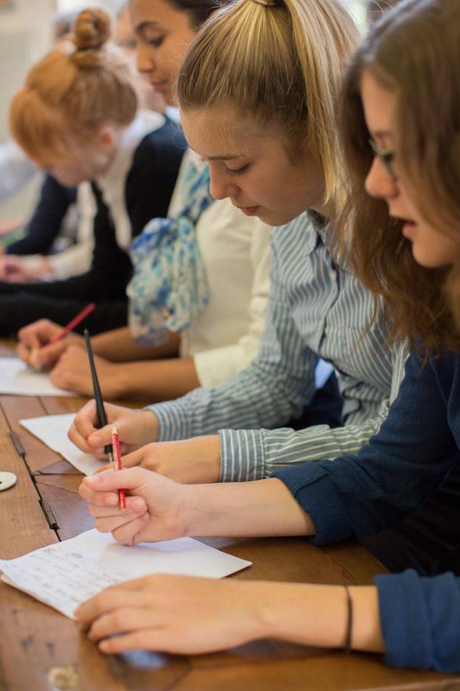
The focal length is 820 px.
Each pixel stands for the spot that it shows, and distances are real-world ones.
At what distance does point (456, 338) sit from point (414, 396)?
5.1 inches

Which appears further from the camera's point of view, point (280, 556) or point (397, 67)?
point (280, 556)

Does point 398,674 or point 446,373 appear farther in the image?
point 446,373

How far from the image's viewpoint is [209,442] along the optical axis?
3.58ft

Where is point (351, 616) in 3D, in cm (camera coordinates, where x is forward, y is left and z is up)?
(74, -11, -24)

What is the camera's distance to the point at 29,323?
6.66 feet

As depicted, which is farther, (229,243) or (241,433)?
(229,243)

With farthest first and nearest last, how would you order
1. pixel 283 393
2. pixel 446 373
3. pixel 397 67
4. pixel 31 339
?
pixel 31 339 > pixel 283 393 > pixel 446 373 > pixel 397 67

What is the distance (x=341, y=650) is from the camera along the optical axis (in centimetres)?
75

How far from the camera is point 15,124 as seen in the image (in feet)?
6.75

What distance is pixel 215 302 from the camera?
64.5 inches

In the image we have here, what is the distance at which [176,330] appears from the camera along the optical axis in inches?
63.7

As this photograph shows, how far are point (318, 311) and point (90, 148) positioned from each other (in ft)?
3.25

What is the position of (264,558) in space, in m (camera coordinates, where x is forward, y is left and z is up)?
(0.90, -0.04, -0.23)

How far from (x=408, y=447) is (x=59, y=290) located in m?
1.49

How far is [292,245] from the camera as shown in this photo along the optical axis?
133 centimetres

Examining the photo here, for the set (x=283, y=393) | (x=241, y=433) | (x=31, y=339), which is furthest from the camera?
(x=31, y=339)

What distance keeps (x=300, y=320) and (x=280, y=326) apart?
7 cm

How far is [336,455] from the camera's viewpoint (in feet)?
3.62

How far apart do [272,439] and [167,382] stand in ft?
1.48

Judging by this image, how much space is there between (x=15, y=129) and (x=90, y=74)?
0.26m

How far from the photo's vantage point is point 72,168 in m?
2.09

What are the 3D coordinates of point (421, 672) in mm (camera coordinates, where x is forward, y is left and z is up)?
(726, -168, -287)
